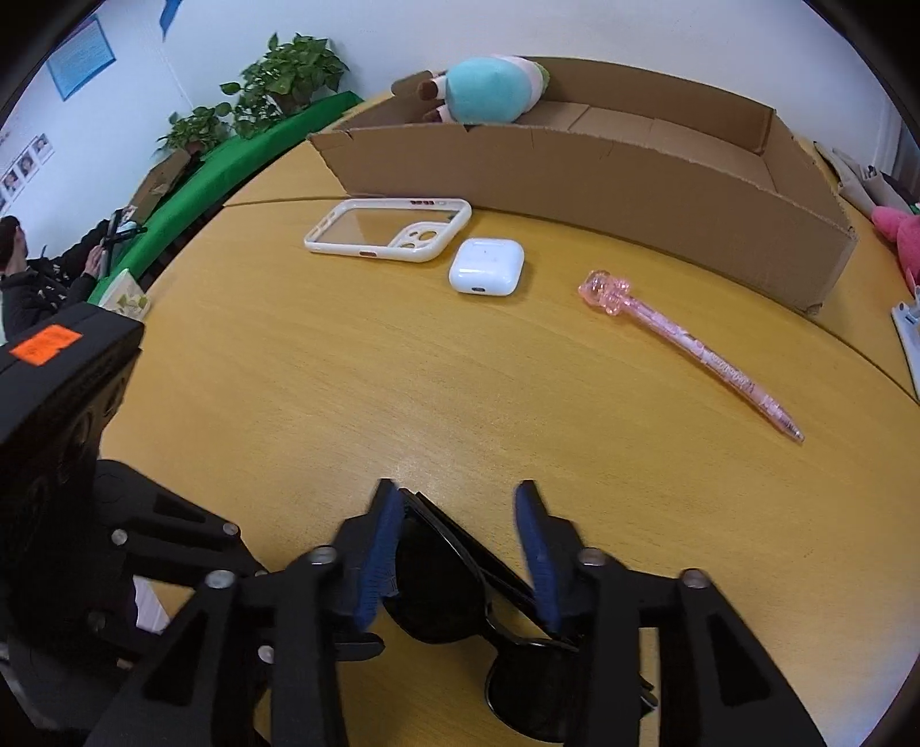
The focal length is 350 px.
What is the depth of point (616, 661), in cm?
4.1
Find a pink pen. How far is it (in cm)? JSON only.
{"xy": [689, 345], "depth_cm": 15.8}
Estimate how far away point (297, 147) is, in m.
0.52
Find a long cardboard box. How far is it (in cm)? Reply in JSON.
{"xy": [603, 172], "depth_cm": 17.1}
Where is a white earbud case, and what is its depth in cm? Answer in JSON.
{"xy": [486, 268], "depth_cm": 20.1}
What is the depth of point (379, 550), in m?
0.07
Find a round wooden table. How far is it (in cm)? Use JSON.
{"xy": [402, 373], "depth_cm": 20.0}
